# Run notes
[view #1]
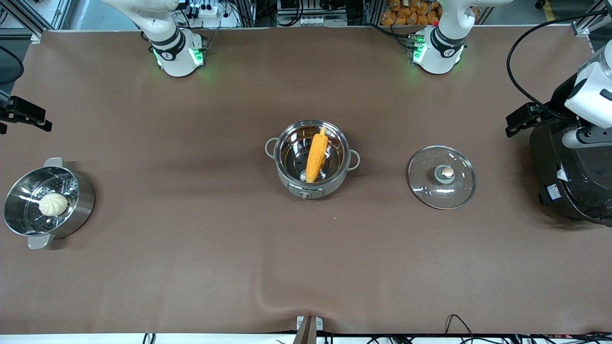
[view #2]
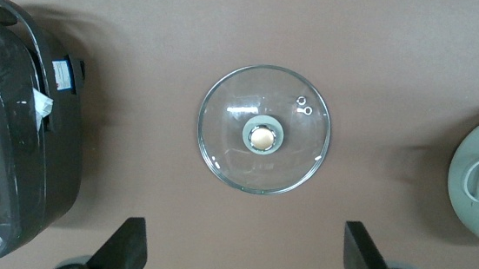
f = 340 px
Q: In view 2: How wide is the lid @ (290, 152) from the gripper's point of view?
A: 0.243 meters
